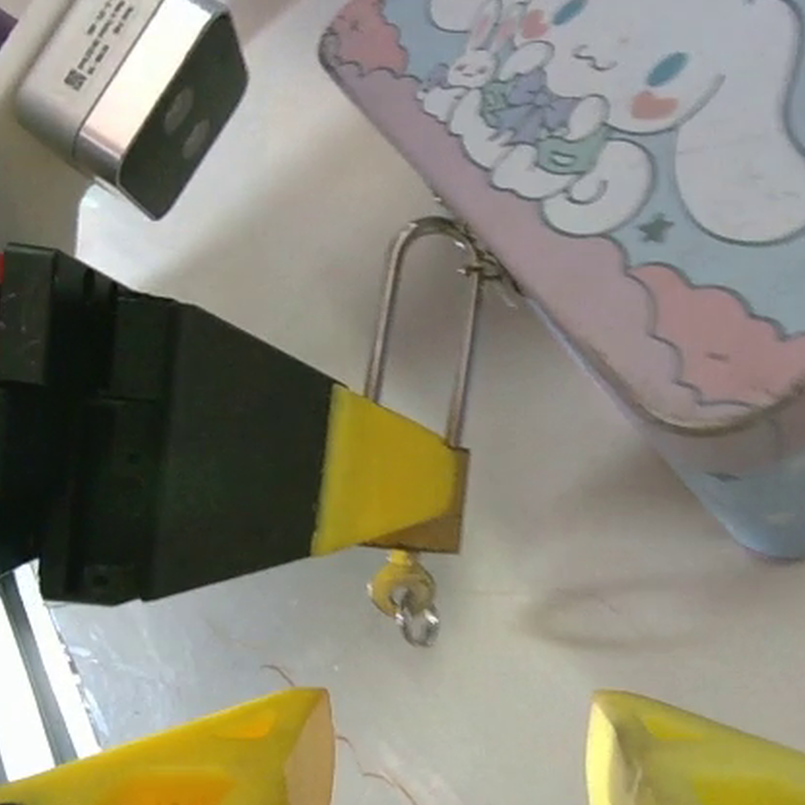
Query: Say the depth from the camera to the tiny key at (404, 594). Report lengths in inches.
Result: 8.0 in
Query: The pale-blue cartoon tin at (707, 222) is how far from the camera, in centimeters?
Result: 12.3 cm
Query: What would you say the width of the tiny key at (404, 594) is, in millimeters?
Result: 15 mm
